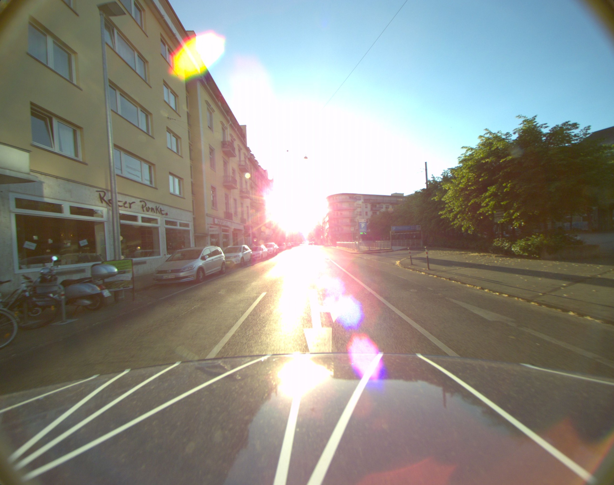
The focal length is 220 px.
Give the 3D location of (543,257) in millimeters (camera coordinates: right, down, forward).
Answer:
(11405, 615, 10443)

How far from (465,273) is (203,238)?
19518 mm

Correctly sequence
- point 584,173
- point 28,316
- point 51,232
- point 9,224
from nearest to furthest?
point 28,316 → point 9,224 → point 584,173 → point 51,232

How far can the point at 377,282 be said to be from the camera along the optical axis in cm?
818

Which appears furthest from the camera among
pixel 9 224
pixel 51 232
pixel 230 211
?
pixel 230 211

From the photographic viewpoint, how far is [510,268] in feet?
30.8

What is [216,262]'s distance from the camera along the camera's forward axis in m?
11.2

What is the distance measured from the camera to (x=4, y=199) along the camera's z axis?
6.67m

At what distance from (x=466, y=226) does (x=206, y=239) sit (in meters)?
21.2

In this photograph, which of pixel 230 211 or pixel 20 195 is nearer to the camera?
pixel 20 195

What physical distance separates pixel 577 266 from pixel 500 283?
494cm

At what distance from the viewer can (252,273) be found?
40.9 feet

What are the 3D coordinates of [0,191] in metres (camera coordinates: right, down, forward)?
(-9.43, -1.64, 6.60)

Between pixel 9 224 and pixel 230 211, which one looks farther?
pixel 230 211

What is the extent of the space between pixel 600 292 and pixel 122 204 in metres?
18.1

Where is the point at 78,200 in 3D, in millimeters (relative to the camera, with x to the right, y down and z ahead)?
(-9432, -1828, 8846)

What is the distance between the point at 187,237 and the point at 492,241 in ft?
76.0

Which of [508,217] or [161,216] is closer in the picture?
[508,217]

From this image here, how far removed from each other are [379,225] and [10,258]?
47.0 meters

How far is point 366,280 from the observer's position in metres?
8.61

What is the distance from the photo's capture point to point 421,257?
15.8 metres

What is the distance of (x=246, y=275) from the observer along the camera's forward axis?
12.2 m

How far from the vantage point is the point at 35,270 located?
7612mm
